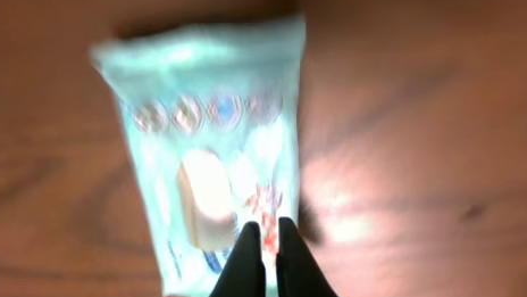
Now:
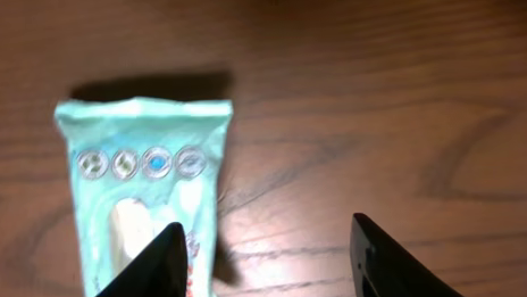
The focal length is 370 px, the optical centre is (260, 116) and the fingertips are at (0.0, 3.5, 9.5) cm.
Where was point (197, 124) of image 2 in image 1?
[267, 61]
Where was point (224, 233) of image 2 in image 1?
[302, 187]
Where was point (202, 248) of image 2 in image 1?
[285, 197]
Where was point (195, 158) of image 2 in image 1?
[270, 100]
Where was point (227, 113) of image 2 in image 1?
[298, 41]
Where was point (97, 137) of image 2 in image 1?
[151, 86]
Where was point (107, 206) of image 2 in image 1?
[173, 164]
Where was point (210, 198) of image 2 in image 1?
[291, 141]
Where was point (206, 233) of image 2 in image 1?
[288, 181]
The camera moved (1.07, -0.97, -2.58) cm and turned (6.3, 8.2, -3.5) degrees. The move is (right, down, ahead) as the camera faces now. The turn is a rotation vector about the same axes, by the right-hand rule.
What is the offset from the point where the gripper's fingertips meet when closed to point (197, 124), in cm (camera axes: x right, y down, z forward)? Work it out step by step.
Match in image 1: (267, 61)
Lens distortion: small
Without the rotation = (267, 61) rotated by (-6.3, -8.2, 3.5) degrees = (216, 101)
Parallax in y = 101 - 124 = -23 px
Pixels from centre = 101 - 116 = -15 px
Depth = (focal length * move down - pixels from centre * move ahead) / parallax = (370 * (-0.97) - (-15) * (-2.58)) / (-23) = (-358.9 - 38.7) / (-23) = -397.6 / (-23) = 17.3 cm
Right of the camera = (x - centre x) * depth / focal length = (197 - 260) * 17.3 / 370 = -2.9 cm
Down from the camera = (y - centre y) * depth / focal length = (124 - 116) * 17.3 / 370 = 0.4 cm
From the fingertips = (right, down, depth) - fingertips = (-2.9, 0.4, 17.3) - (0.0, 3.5, 9.5) = (-2.9, -3.1, 7.8) cm
Between the fingers? no
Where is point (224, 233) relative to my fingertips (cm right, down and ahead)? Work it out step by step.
Match in image 1: (302, 187)
Lens distortion: small, but the shift is too small to rely on once the turn is undone
Depth by eye: about 20.7 cm
Right of the camera = (x - centre x) * depth / focal length = (224 - 260) * 20.7 / 370 = -2.0 cm
Down from the camera = (y - centre y) * depth / focal length = (233 - 116) * 20.7 / 370 = 6.5 cm
From the fingertips = (right, down, depth) - fingertips = (-2.0, 6.5, 20.7) - (0.0, 3.5, 9.5) = (-2.0, 3.0, 11.2) cm
Between the fingers? no
